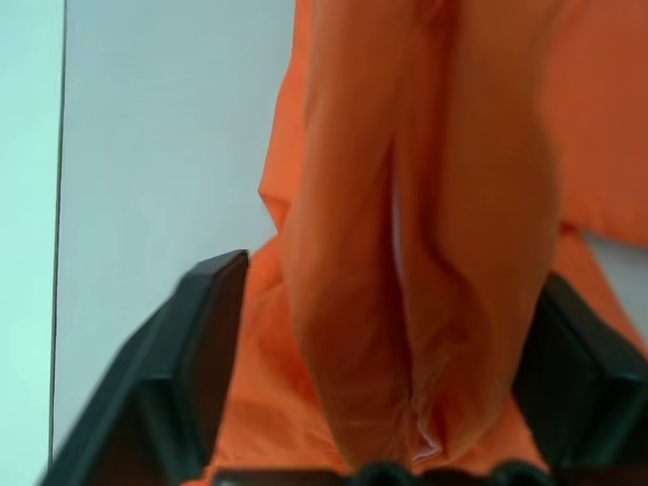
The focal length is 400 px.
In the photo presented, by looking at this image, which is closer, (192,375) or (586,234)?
(192,375)

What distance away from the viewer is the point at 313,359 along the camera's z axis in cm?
8.1

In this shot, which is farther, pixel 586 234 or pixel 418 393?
pixel 586 234

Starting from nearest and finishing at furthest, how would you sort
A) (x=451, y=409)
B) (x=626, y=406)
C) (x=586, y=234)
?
(x=626, y=406) → (x=451, y=409) → (x=586, y=234)

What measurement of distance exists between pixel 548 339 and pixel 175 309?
0.068 metres

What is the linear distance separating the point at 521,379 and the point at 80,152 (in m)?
0.259

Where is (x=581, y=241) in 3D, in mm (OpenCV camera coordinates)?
(88, 1, 138)

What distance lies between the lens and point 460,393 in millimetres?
82

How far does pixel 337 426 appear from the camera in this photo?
0.299 feet

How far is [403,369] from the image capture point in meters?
0.083

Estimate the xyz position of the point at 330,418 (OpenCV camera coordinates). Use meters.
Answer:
(0.001, 0.041, 0.091)

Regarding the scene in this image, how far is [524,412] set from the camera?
0.263 ft

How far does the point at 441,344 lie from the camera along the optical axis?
0.246 ft

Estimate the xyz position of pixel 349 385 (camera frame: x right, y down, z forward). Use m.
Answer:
(0.005, 0.030, 0.083)

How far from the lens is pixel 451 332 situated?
2.91 inches

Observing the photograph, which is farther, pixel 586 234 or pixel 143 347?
pixel 586 234

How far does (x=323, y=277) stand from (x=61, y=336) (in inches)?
8.36

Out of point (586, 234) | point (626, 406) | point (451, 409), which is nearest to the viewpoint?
point (626, 406)

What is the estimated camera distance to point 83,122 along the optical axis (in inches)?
9.52

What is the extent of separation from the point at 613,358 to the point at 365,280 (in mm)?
42

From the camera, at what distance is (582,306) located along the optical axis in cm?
7.3

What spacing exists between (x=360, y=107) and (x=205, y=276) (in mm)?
44

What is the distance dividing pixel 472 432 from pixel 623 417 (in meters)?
0.033
